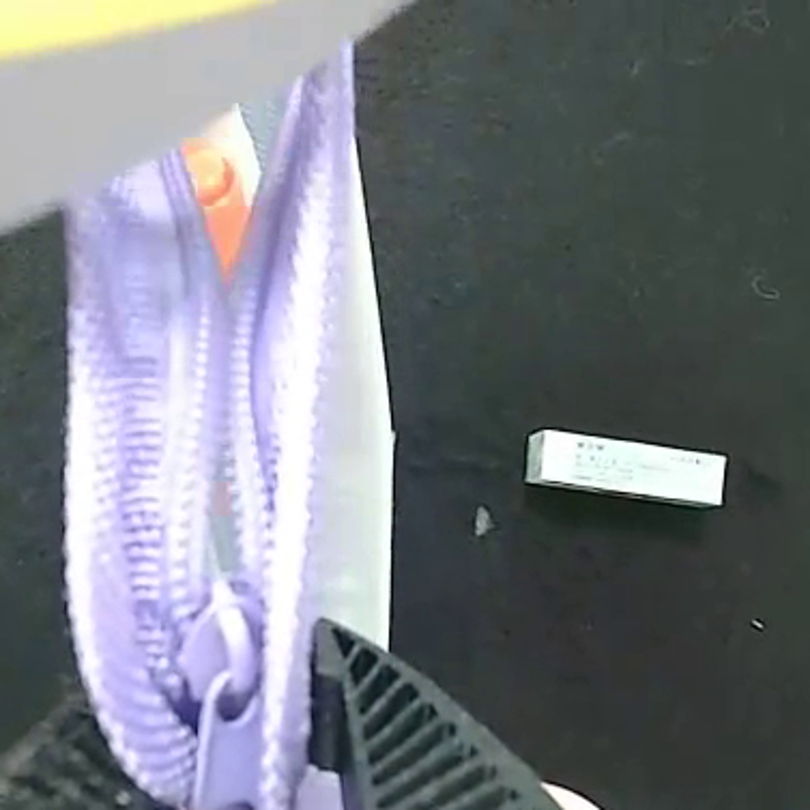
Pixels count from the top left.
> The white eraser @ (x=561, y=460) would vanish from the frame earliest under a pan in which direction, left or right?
left
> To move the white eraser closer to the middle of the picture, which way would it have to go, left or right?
left
